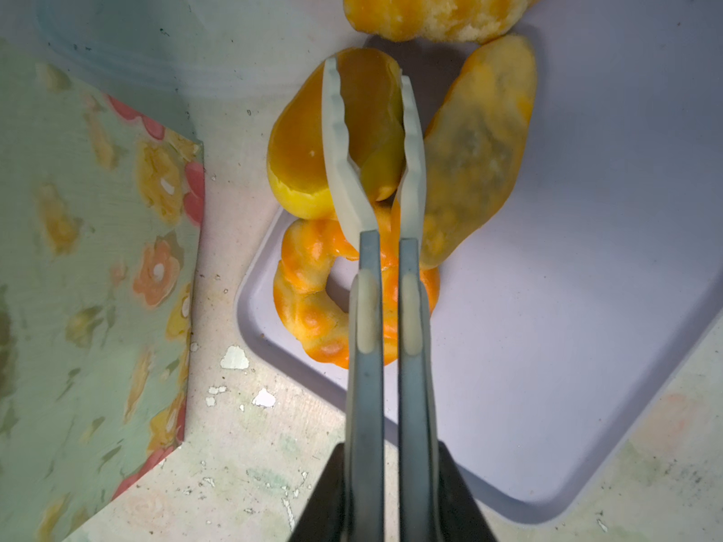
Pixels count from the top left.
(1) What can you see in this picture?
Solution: Several glazed bread-like items, a pale purple tray, a green floral-patterned item and a two-fingered gripper are in view.
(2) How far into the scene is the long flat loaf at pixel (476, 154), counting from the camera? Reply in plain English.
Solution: Roughly 154 mm from the viewpoint.
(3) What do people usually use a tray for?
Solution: A tray is normally used for holding or carrying things, such as food.
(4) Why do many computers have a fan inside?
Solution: The fan moves air over the parts to keep them from overheating.
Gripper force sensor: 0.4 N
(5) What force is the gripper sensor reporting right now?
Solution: 0.4 N
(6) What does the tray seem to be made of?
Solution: It looks like it is made of smooth plastic.
